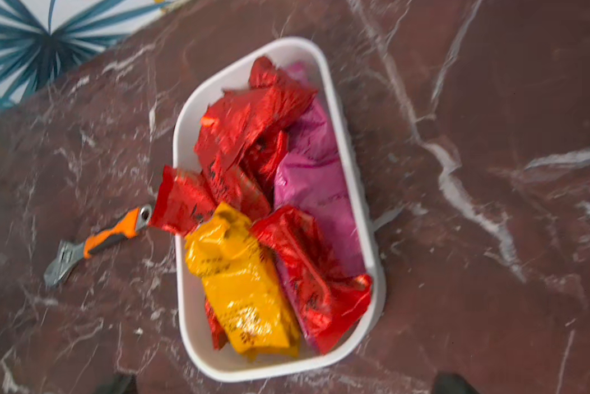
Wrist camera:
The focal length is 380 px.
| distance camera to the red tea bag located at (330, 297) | 223 mm |
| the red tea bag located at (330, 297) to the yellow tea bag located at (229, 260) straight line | 78 mm |
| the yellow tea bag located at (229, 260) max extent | 101 mm |
